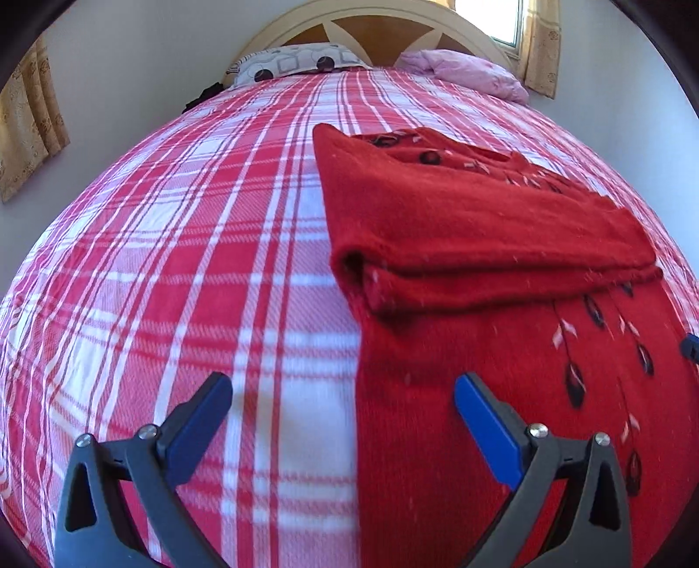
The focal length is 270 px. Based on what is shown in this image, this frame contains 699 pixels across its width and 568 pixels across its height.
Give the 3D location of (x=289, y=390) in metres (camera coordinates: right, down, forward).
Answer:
(-0.023, 0.041, 0.111)

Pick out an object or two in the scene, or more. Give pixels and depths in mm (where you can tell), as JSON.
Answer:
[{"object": "pink pillow", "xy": [462, 70]}, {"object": "red knitted sweater", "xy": [480, 227], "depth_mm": 150}, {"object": "patterned pillow", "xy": [297, 65]}]

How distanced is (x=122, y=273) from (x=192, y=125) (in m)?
0.43

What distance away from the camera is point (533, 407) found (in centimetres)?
9.4

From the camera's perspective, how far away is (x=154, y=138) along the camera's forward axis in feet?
1.27

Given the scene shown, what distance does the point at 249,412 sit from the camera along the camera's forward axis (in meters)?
0.10

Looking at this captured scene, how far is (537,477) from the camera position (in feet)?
0.14

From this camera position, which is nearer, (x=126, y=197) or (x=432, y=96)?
(x=126, y=197)

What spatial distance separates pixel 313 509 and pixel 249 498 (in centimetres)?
2.6

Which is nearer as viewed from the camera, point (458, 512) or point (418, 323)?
point (458, 512)

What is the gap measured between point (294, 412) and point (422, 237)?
11.2 centimetres

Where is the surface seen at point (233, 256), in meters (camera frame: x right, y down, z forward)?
(-0.071, -0.027, 0.164)

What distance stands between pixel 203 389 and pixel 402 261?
107 millimetres

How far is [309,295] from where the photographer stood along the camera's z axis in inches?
5.65

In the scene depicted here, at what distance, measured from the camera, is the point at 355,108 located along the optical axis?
1.219ft

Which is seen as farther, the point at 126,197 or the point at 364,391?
the point at 126,197

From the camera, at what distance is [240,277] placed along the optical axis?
153 millimetres

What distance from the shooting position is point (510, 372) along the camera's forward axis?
0.348 feet
